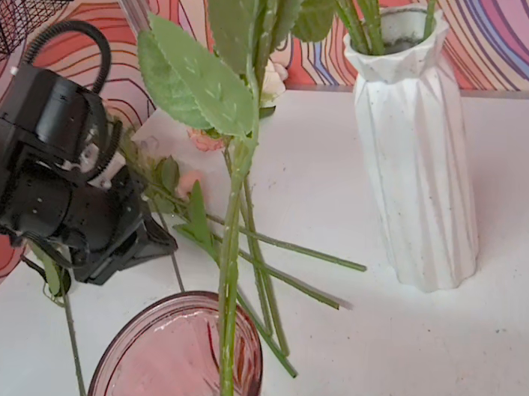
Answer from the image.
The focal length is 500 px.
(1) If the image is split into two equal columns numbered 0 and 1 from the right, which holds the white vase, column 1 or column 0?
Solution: column 0
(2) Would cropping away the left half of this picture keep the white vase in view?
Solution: yes
